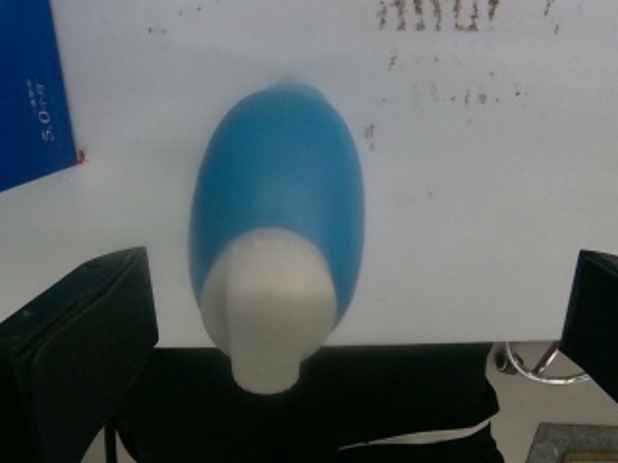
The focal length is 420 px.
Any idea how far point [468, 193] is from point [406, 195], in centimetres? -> Approx. 4.3 centimetres.
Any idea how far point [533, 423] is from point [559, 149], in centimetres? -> Approx. 121.6 centimetres.
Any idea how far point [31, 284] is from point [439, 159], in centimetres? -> Approx. 30.1 centimetres.
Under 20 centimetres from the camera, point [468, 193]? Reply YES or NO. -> NO.
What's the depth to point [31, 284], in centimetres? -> Approx. 30.3 centimetres.
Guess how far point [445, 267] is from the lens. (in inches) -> Approx. 12.1 inches.
